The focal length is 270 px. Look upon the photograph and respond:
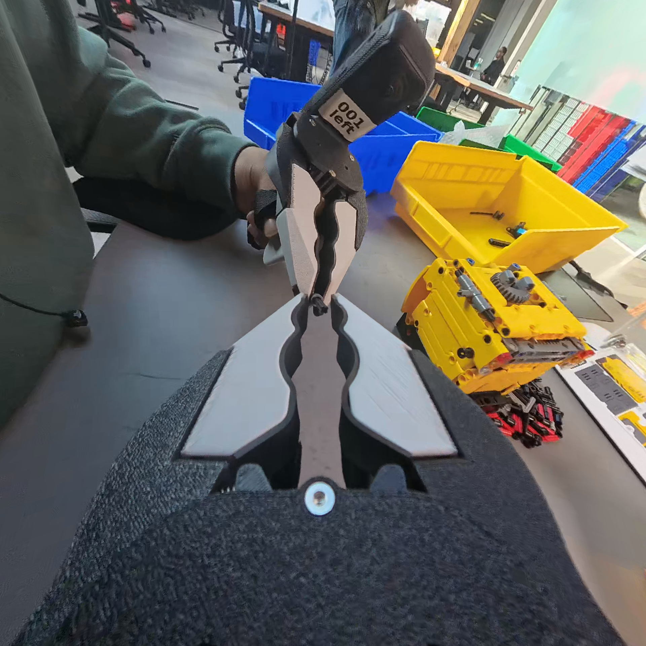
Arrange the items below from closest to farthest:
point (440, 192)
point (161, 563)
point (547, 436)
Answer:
point (161, 563) → point (547, 436) → point (440, 192)

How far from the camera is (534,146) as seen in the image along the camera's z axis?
4.347m

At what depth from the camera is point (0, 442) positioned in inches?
5.98

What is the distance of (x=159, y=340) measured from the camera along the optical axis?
214 mm

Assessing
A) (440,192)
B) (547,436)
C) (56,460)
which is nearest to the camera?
(56,460)

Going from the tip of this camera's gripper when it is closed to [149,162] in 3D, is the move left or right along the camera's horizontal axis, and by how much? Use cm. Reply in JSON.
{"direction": "left", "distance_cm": 17.9}

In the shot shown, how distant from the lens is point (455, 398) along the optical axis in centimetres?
7.7

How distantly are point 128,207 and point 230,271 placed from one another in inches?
4.98

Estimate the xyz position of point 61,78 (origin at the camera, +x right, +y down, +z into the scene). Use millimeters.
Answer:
(-226, -211, 234)

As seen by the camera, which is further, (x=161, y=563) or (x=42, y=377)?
(x=42, y=377)

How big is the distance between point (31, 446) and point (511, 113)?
6058 millimetres

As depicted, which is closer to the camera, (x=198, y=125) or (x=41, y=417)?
(x=41, y=417)

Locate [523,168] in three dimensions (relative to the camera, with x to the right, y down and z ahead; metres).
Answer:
(0.382, -0.295, 0.517)

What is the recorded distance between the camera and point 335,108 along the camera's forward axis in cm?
20.7

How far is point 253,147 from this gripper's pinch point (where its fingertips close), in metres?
0.201

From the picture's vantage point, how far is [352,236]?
0.210m

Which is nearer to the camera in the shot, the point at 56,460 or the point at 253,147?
the point at 56,460

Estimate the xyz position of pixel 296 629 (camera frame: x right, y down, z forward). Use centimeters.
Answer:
(-0.4, 4.2, 3.8)

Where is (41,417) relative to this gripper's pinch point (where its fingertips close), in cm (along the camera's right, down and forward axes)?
(-17.0, 7.2, 1.1)

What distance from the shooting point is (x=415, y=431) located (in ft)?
0.223

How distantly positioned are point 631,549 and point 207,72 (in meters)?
4.466

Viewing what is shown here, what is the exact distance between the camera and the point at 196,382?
0.268 feet

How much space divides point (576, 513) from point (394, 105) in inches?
13.22

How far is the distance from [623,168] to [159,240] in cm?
50.1

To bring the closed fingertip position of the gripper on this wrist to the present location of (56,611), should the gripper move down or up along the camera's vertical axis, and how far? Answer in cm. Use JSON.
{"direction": "down", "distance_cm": 5.9}

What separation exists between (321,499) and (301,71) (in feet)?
10.339

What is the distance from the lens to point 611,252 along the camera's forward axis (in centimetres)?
285.5
